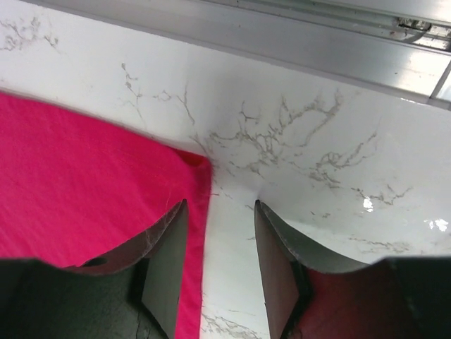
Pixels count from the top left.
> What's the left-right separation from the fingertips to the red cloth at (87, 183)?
The lateral shift required before the jaws line up with the red cloth at (87, 183) is 10 centimetres to the left.
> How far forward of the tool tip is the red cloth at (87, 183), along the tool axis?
Along where the gripper points, the separation between its tips and the red cloth at (87, 183) is 5 centimetres.
